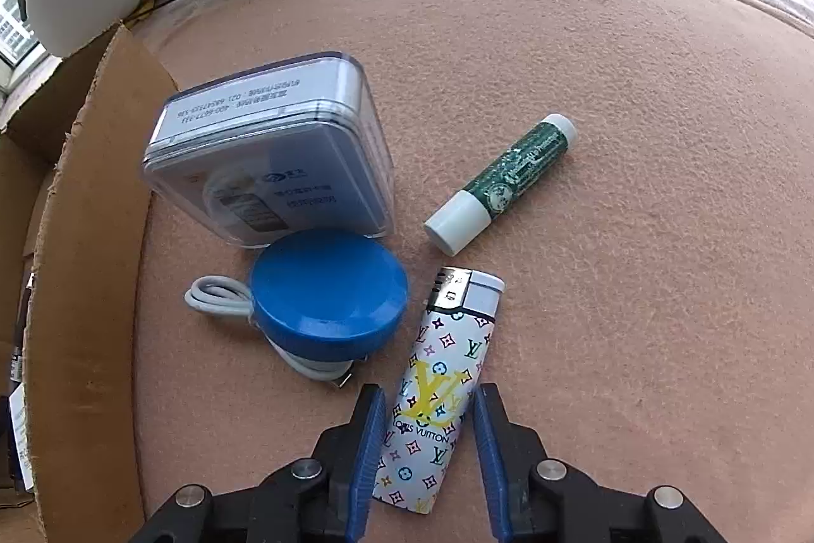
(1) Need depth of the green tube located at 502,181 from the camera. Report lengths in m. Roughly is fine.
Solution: 0.13 m
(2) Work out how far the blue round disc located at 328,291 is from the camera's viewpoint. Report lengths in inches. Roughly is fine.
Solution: 5 in
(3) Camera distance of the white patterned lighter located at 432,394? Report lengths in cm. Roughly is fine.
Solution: 12 cm
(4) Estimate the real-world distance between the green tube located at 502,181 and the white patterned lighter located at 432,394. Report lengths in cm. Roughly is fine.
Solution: 7 cm
